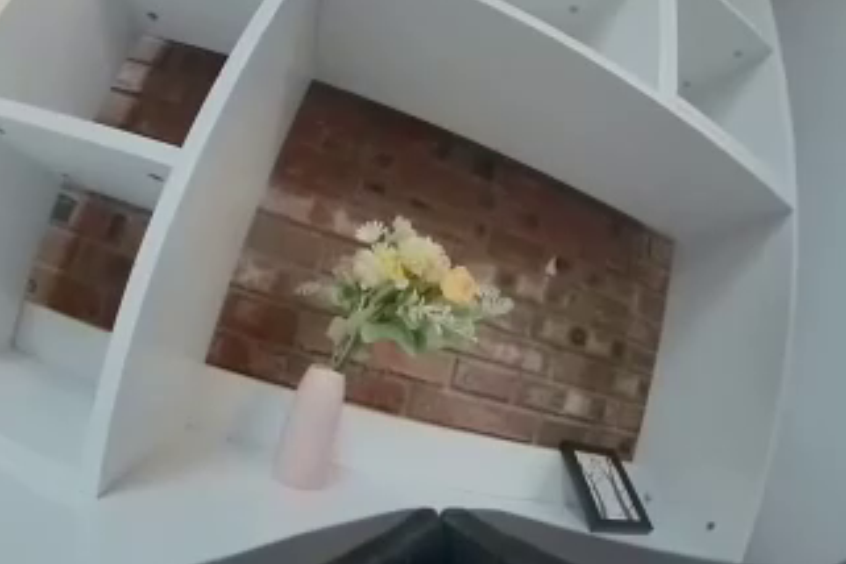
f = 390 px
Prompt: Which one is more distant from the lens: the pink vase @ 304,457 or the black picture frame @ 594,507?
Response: The black picture frame

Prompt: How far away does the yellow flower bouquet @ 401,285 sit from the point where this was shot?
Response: 39 centimeters

